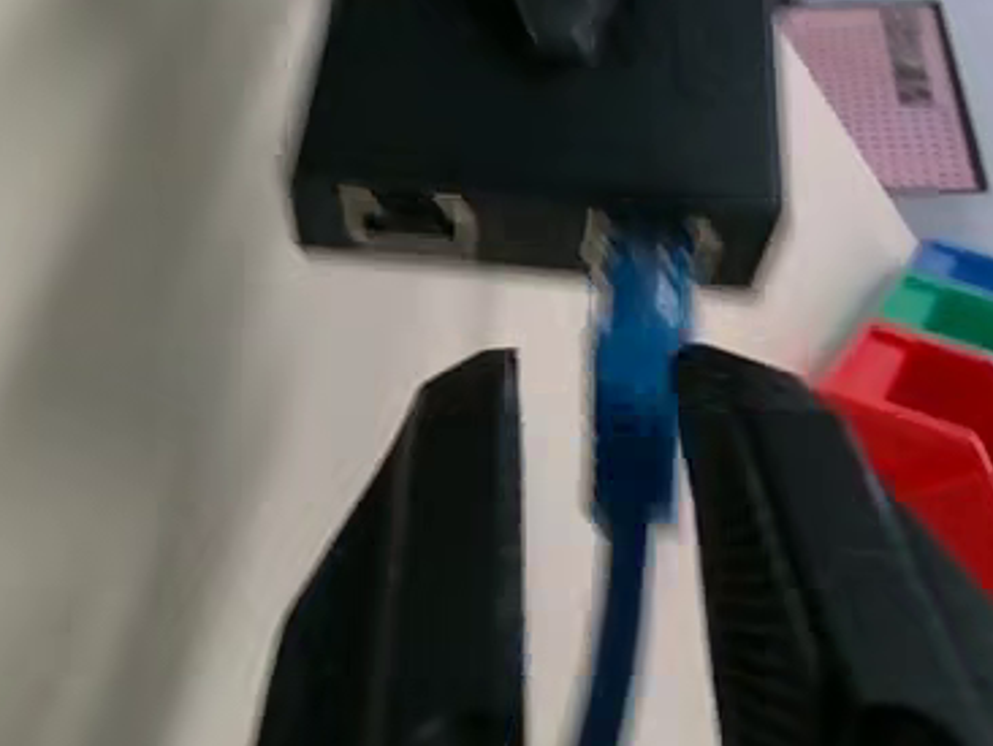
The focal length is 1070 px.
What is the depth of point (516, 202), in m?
0.11
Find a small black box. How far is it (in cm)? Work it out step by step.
Pixel: (446, 142)
Edge pixels: (319, 72), (776, 114)
Apparent span = √((776 − 319)² + (114 − 72)²) = 459 px
Actual span ≈ 5.1 cm
Depth = focal length × actual span / apparent span = 1070 × 5.1 / 459 = 11.9 cm
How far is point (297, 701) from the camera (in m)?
0.07
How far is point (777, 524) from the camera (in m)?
0.07
